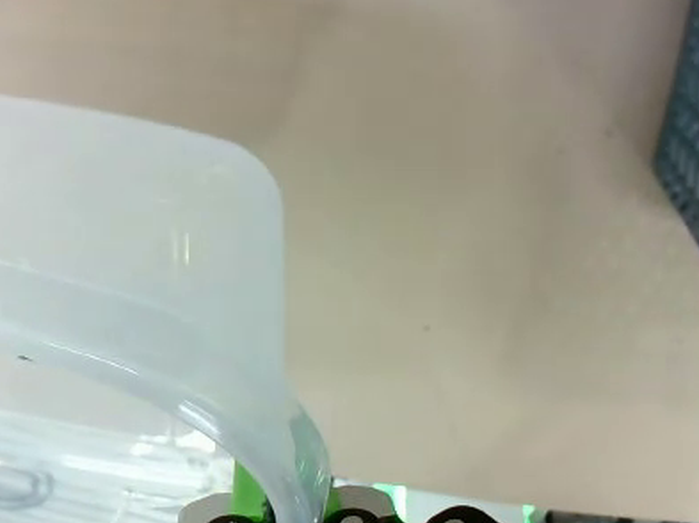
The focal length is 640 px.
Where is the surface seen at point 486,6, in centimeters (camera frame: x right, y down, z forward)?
(6.4, -11.6, 27.5)

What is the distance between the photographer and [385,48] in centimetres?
28.6

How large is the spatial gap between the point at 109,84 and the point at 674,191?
0.28 meters

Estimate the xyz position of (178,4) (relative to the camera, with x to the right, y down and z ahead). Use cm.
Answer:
(-7.5, -11.9, 27.2)

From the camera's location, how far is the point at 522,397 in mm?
404

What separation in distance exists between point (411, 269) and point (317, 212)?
6.1cm

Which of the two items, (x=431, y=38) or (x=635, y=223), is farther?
(x=635, y=223)

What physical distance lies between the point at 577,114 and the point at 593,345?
0.15 m

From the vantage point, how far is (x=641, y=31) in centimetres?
27.9

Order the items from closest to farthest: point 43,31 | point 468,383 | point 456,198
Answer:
point 43,31 < point 456,198 < point 468,383

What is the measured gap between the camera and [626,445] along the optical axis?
0.43 m

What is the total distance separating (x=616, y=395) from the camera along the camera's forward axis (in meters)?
0.41

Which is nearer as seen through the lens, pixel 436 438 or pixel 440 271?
pixel 440 271

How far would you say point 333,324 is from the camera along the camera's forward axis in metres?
0.37

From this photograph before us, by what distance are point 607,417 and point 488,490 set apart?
0.11 meters

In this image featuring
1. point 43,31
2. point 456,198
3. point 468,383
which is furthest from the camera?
point 468,383

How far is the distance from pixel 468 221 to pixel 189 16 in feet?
0.57

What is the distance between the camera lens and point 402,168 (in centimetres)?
31.9

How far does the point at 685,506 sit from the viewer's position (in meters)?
0.48

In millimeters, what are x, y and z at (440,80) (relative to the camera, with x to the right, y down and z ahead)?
(44, -84, 294)

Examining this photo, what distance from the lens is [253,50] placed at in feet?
0.94

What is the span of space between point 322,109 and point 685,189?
17.9 cm
